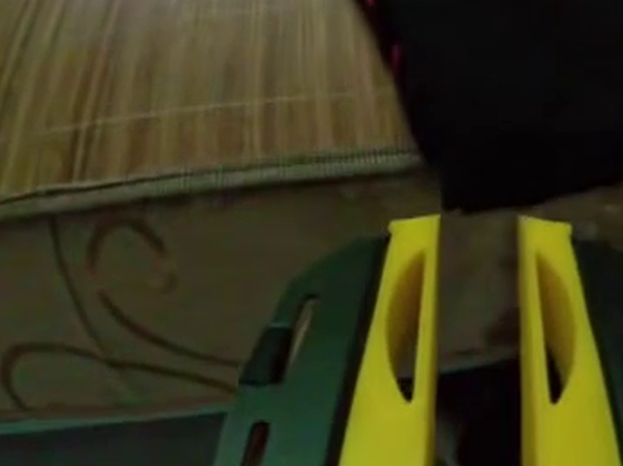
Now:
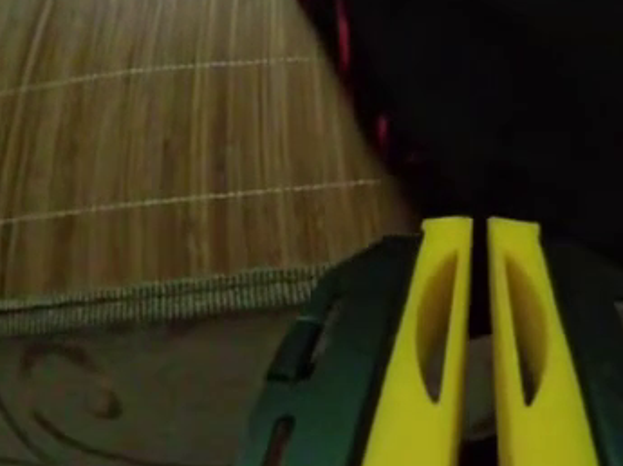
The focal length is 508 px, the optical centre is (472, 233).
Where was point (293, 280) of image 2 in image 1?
[325, 159]
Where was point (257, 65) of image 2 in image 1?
[301, 9]
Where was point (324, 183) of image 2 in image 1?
[354, 91]
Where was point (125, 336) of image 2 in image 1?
[186, 207]
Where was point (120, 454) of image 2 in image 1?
[167, 338]
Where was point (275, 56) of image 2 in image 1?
[316, 3]
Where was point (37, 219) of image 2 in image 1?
[117, 121]
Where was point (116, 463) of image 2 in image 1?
[162, 351]
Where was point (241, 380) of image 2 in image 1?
[280, 254]
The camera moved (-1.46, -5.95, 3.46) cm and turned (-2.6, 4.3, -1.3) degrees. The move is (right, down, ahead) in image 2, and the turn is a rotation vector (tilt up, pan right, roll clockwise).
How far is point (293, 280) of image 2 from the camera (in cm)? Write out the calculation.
In image 1: (325, 159)
Lens distortion: too large to triangulate
Estimated depth ≈ 17.2 cm
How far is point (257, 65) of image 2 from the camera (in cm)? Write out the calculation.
In image 1: (301, 9)
Lens distortion: too large to triangulate
Estimated depth ≈ 19.8 cm
